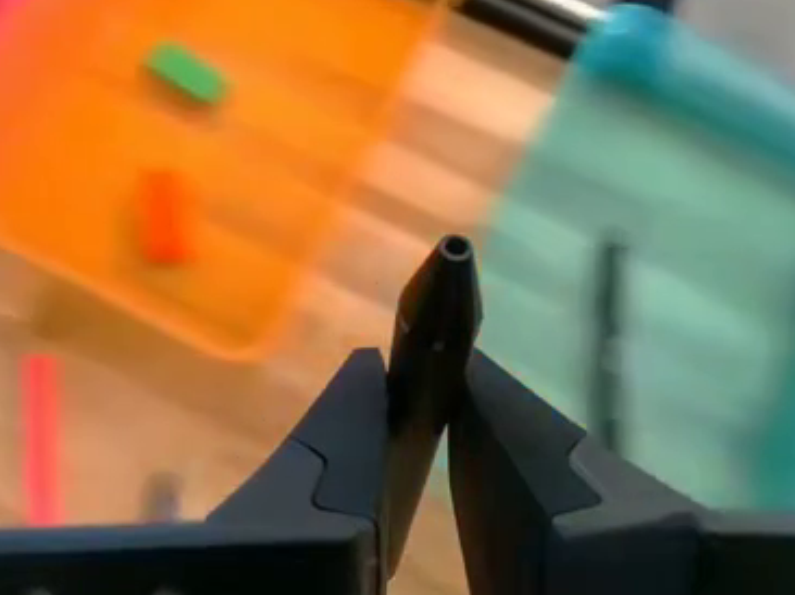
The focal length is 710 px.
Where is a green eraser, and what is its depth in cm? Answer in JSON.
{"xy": [177, 64], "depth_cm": 39.7}
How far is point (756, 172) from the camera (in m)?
0.409
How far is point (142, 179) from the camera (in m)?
0.383
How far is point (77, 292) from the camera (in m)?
0.364
